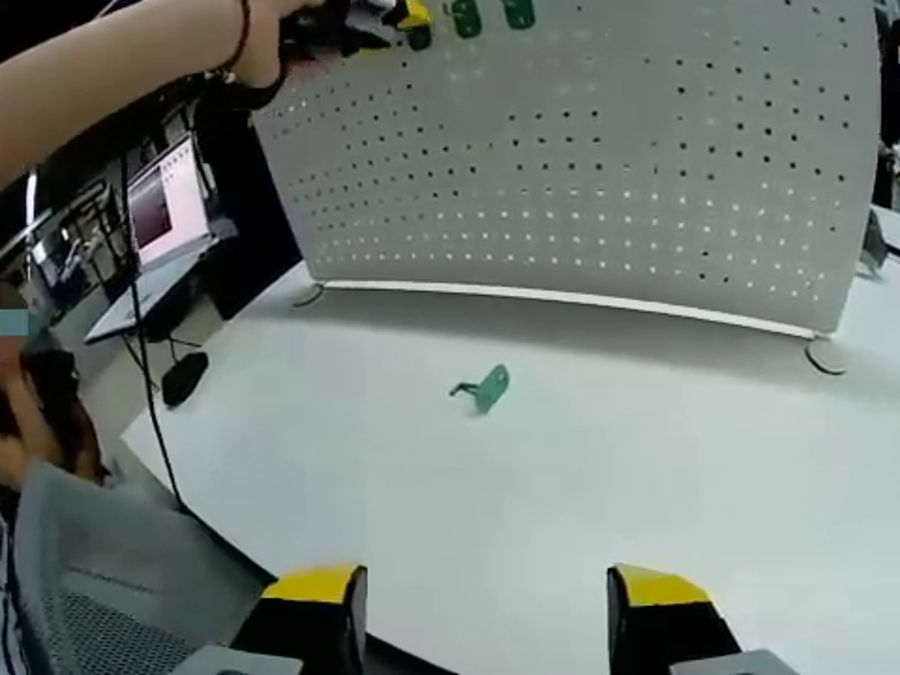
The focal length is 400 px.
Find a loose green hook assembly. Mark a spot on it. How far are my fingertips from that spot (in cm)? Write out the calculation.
Where the fingertips would meet: at (514, 545), depth ≈ 12.8 cm
Loose green hook assembly: at (484, 387), depth ≈ 32.0 cm
Ahead = object depth - fingertip depth = 32.0 - 12.8 = 19.2 cm
Right of the fingertips ≈ -0.8 cm
Down from the fingertips ≈ -5.2 cm
Total distance = sqrt(ahead^2 + right^2 + down^2) = sqrt(19.2^2 + (-0.8)^2 + (-5.2)^2) = 19.9 cm
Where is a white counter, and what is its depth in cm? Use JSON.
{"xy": [702, 486], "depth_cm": 23.6}
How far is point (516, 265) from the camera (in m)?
0.42
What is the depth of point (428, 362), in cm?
39.1
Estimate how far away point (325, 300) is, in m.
0.55
